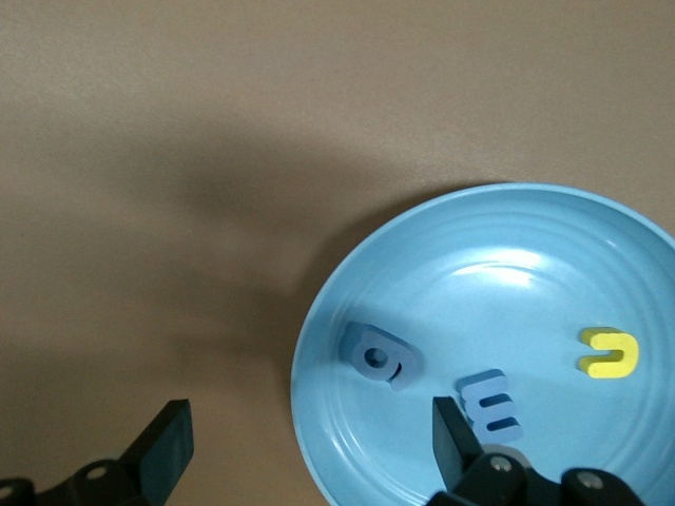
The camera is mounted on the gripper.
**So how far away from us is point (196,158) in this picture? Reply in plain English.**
Point (196,158) sits about 19.7 cm away.

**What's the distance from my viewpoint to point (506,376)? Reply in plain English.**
I'd say 20.2 cm.

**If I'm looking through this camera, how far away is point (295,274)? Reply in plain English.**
Looks like 20.4 cm.

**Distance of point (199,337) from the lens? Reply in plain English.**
It's 21.2 cm away.

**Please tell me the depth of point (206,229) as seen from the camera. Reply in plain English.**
Maybe 20.3 cm.

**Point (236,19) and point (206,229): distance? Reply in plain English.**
Straight line: 9.9 cm.

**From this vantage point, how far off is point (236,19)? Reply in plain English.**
Depth: 18.6 cm.

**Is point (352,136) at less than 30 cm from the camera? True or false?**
true

